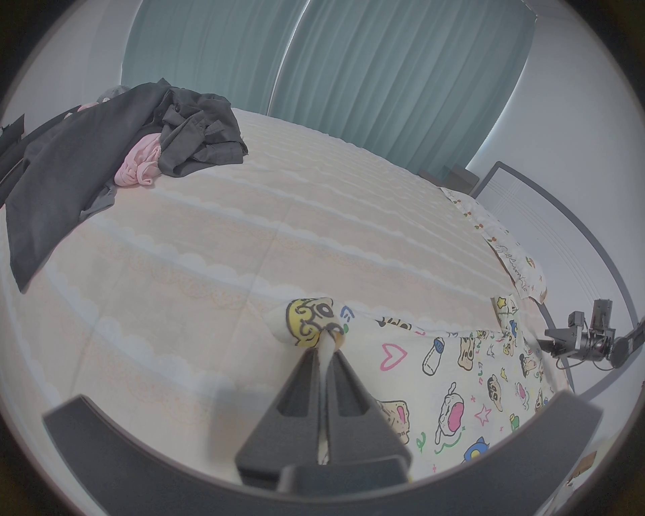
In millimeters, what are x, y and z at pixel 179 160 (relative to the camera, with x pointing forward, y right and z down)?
(192, -211, -146)

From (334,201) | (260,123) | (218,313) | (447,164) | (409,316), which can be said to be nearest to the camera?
(218,313)

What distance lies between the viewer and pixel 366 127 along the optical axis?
3.523ft

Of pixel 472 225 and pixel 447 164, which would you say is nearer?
pixel 472 225

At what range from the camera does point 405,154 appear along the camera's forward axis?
1.208 metres

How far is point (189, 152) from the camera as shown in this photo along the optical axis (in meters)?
0.204

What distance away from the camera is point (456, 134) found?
101.7 cm

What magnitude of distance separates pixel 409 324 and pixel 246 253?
6.44 inches

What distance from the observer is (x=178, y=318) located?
3.67 inches

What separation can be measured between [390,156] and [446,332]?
1.473 metres

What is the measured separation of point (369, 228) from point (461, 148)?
1690mm

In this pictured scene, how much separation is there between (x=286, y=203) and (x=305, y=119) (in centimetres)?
125.6

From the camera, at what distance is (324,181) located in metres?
0.317

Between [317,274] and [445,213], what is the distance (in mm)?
665

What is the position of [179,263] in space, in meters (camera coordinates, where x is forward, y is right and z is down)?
(0.118, -0.116, 0.004)

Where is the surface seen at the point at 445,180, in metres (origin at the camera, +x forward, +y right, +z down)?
(1.257, 1.099, -0.694)

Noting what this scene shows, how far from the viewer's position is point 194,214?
0.157 metres

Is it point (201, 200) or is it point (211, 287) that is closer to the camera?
point (211, 287)

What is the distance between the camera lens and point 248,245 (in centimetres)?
15.6

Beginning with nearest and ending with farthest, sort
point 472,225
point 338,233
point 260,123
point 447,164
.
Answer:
point 338,233 < point 260,123 < point 472,225 < point 447,164

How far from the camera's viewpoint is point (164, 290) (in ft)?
0.329

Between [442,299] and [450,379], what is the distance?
109 mm
